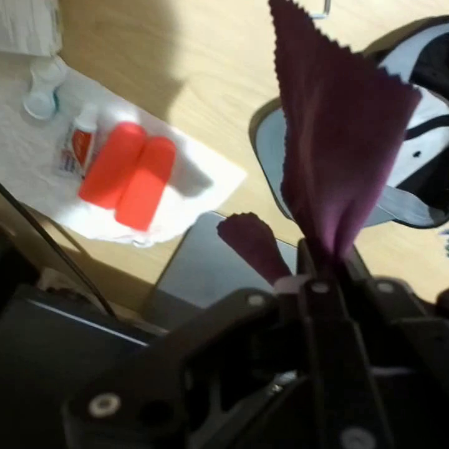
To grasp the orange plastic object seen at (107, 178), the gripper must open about 4 cm.
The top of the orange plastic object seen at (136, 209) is 2 cm above the table.
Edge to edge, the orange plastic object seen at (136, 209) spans 4 cm.
